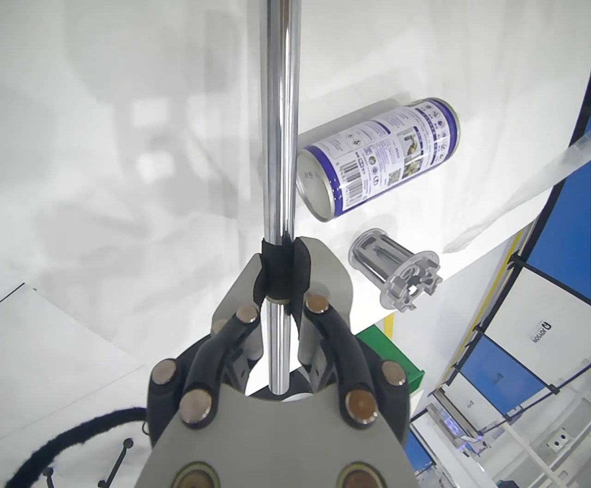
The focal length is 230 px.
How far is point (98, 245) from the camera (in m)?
0.128
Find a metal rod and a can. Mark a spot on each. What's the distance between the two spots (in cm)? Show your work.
Metal rod: at (280, 114), depth ≈ 9.0 cm
Can: at (377, 158), depth ≈ 11.9 cm
Gap across the image ≈ 5.2 cm
Depth gap = 11.9 - 9.0 = 2.9 cm
Straight-line distance = √(gap across the image² + depth gap²) = √(5.2² + 2.9²) = 6.0 cm
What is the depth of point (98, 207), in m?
0.118
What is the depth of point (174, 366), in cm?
6.9
